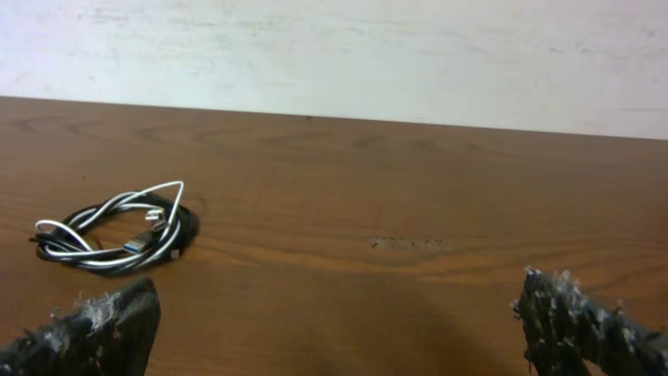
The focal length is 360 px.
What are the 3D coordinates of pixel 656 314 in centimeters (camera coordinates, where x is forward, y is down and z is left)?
(29.7, 10.4, -26.6)

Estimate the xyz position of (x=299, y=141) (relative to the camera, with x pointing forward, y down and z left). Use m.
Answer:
(0.533, -0.069, 0.052)

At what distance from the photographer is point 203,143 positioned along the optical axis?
0.514m

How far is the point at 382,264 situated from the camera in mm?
333

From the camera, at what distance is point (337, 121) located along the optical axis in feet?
1.971

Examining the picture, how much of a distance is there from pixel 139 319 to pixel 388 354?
0.213 metres

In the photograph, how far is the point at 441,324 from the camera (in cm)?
28.2

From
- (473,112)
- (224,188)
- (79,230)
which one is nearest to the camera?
(79,230)

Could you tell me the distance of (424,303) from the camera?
298 mm

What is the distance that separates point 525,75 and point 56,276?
64.2cm

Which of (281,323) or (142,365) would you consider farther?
(281,323)

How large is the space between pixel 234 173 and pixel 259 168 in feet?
0.104

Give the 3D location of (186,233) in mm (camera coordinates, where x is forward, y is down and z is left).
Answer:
(351, 44, 144)

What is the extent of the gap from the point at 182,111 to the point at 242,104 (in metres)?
0.103

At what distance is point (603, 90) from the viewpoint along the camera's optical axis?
558 millimetres

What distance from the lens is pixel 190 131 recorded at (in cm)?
54.7

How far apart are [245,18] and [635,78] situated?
0.601 meters

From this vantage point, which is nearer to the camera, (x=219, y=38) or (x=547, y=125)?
(x=219, y=38)

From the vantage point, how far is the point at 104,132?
0.532 meters

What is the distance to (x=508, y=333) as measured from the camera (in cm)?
27.7

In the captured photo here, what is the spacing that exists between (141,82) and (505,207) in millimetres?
595

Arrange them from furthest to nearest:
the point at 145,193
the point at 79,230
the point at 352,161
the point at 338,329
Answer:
the point at 352,161 > the point at 145,193 > the point at 79,230 > the point at 338,329

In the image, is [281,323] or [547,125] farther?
[547,125]
